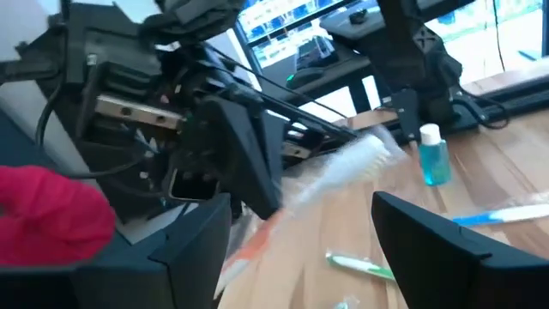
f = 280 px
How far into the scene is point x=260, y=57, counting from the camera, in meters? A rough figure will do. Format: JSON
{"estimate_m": 3.47}
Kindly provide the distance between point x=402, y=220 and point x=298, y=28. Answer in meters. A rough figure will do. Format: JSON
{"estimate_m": 3.54}
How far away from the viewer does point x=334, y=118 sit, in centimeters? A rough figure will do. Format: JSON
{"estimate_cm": 68}
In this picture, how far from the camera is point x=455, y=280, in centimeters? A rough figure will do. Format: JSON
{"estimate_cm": 6}
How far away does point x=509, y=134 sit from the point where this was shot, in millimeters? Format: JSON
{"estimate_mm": 423}
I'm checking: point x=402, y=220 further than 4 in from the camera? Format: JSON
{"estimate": false}
